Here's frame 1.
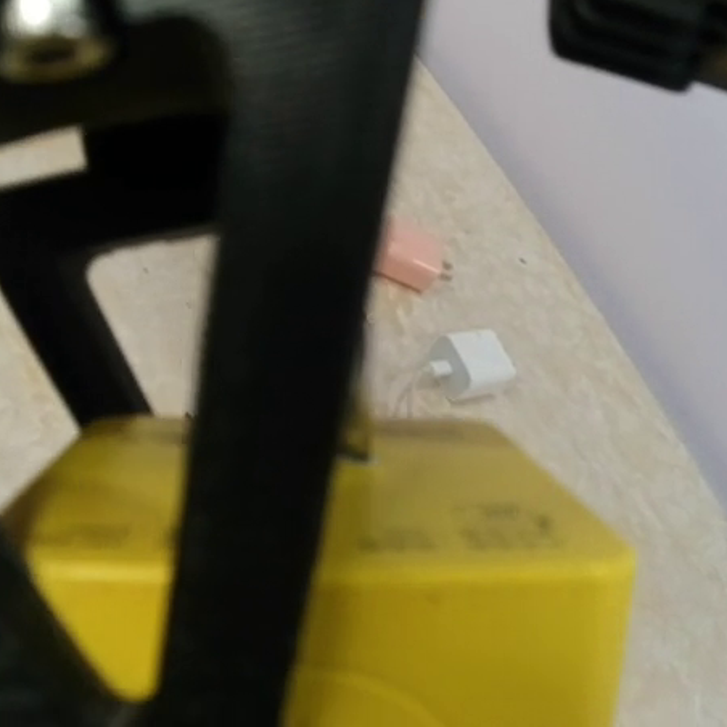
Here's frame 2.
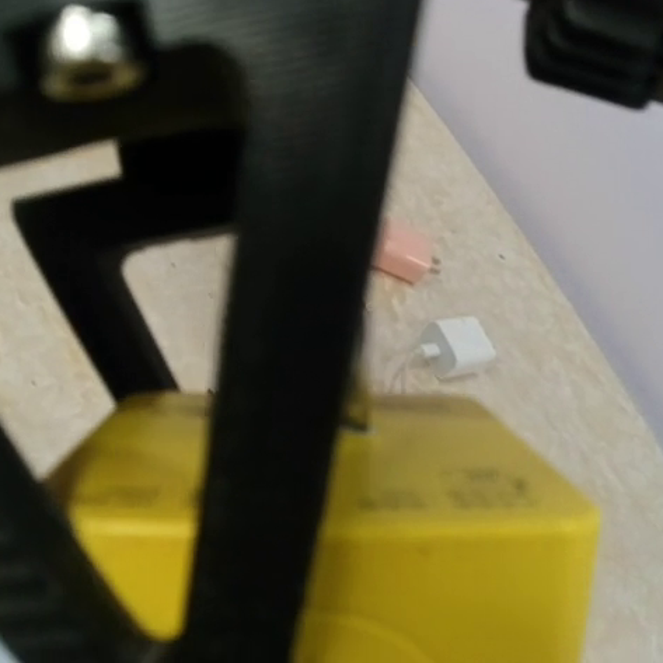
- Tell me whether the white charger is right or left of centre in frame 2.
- right
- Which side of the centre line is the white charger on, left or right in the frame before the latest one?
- right
